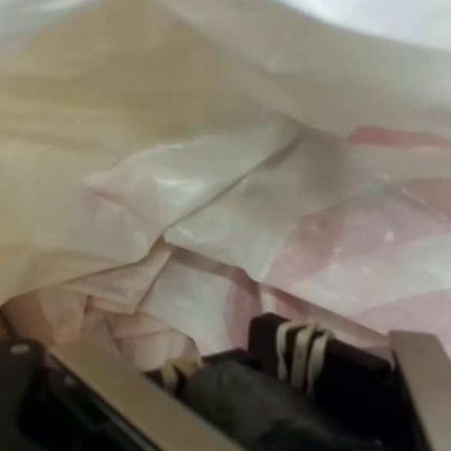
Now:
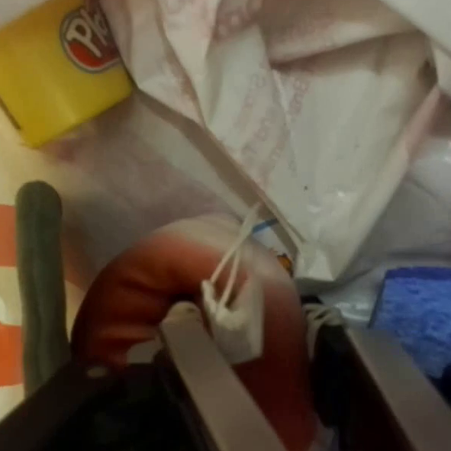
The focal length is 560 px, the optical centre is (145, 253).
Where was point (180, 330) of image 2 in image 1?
on the gripper
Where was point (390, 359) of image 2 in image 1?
on the gripper
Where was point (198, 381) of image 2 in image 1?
on the gripper
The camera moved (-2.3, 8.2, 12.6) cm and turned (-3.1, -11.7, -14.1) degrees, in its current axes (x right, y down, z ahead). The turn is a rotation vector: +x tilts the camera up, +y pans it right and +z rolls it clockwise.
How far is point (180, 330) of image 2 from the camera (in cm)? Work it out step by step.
In image 1: it moves with the camera, so can't triangulate
Estimated depth ≈ 12.8 cm
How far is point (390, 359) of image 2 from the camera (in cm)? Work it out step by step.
In image 1: it moves with the camera, so can't triangulate
Estimated depth ≈ 12.5 cm
